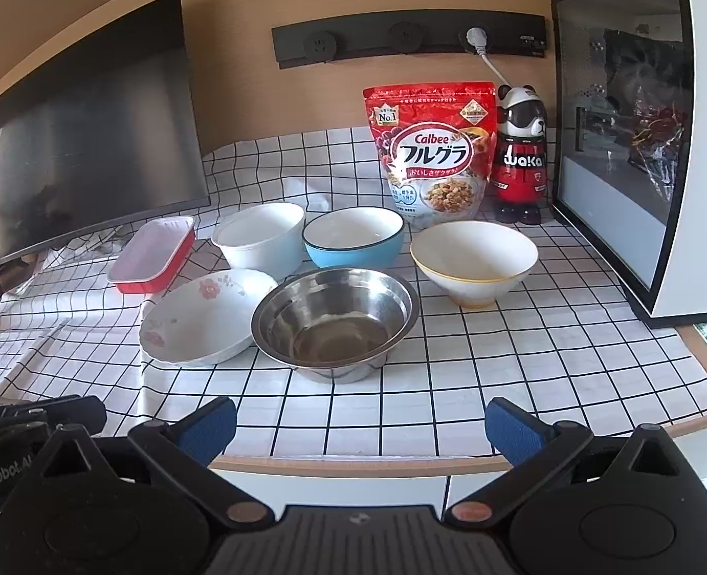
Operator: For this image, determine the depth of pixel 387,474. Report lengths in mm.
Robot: 291 mm
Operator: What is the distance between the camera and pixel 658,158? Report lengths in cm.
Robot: 31.6 cm
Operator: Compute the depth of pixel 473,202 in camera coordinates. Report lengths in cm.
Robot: 61.4 cm
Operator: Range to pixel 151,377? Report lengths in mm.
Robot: 409 mm
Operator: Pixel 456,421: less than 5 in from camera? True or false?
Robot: False
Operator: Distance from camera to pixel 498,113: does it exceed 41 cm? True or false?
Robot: True
